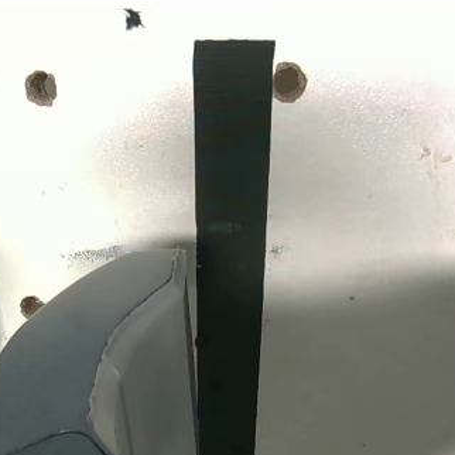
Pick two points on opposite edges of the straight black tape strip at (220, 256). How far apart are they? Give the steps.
Physical span: about 2.0 cm
Edge pixels: (197, 256), (264, 256)
Span in pixels = 264 - 197 = 67 px
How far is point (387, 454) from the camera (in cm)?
18.8
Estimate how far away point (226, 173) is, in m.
0.15
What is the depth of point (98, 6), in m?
0.13
